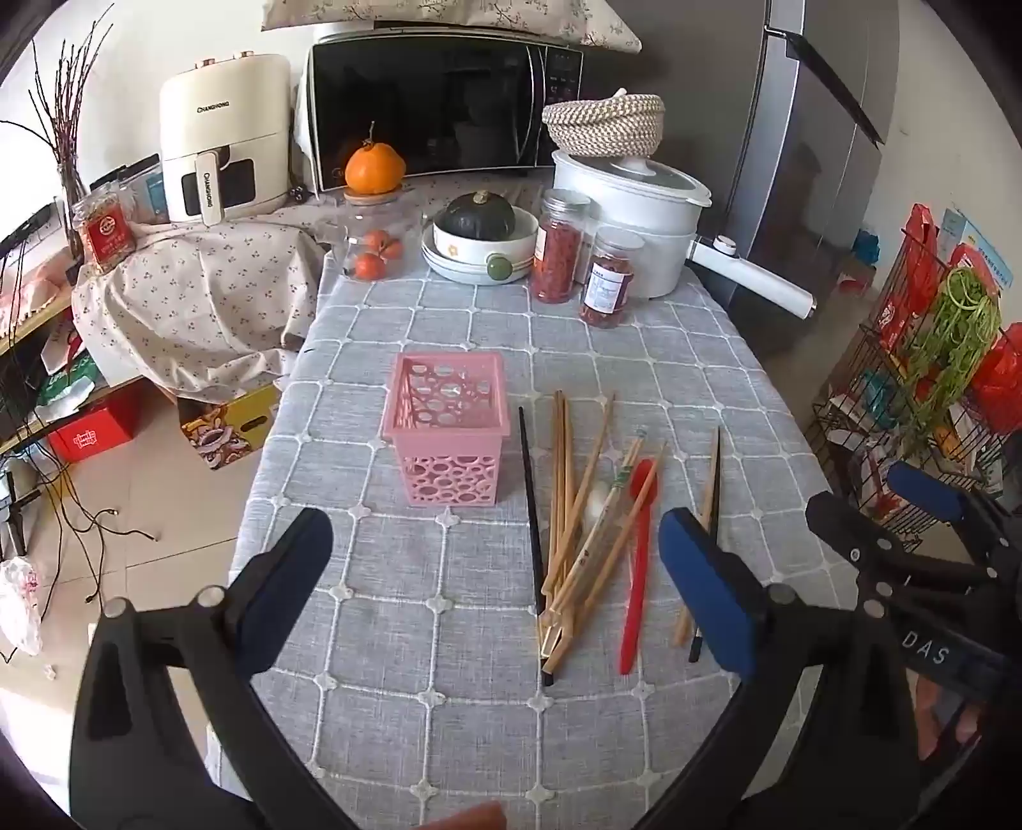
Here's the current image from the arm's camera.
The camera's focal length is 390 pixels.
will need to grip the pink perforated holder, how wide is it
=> It's about 77 mm across.
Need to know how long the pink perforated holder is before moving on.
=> It comes to about 115 mm.
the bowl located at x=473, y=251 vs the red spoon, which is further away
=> The bowl.
